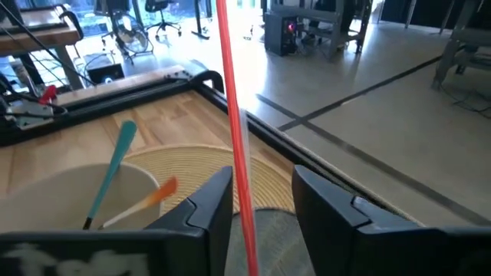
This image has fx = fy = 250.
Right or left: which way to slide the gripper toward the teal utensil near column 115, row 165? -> left
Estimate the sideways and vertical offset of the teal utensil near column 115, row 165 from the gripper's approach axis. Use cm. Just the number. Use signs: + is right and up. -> -15.7, -7.2
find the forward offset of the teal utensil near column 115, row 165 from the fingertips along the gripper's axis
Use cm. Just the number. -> 15.3
